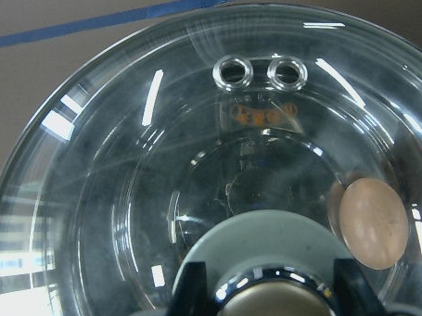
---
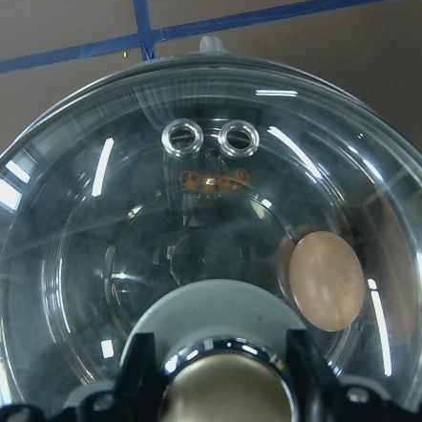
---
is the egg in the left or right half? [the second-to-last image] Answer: Right.
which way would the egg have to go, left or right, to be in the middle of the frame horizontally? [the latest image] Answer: Left.
